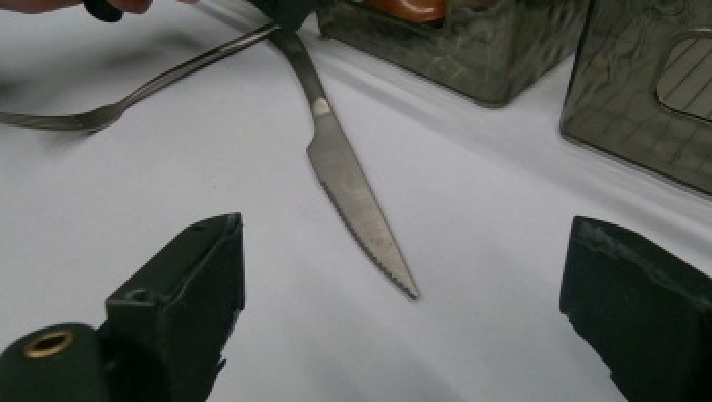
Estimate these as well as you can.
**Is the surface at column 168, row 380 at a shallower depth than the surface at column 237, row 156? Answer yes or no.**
yes

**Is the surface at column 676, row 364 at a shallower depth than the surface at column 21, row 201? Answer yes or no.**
yes

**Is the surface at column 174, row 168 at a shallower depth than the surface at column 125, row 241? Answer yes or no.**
no

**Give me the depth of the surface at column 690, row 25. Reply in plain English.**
About 15.0 cm from the camera.

